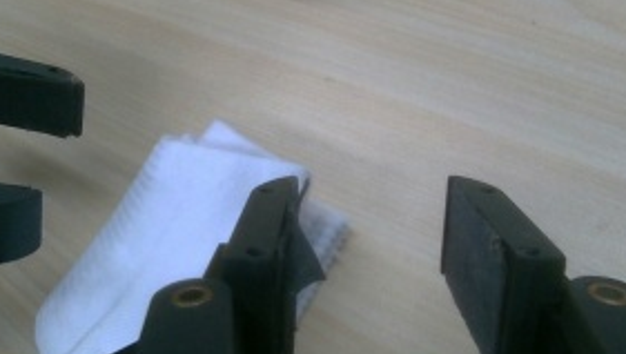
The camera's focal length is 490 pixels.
distance from camera to the surface at (x=154, y=65) - 23 centimetres
the surface at (x=377, y=23) minus the surface at (x=368, y=266) depth - 3 centimetres
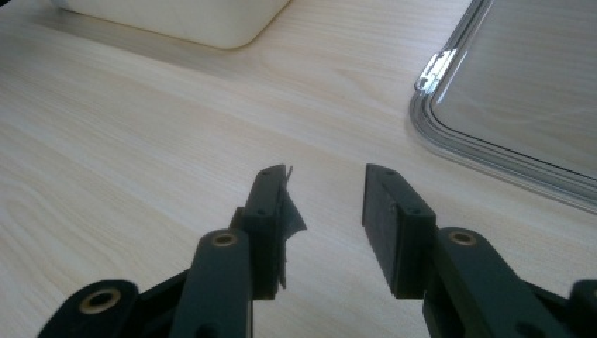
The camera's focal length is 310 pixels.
distance from camera to the surface at (x=31, y=106) - 26 centimetres
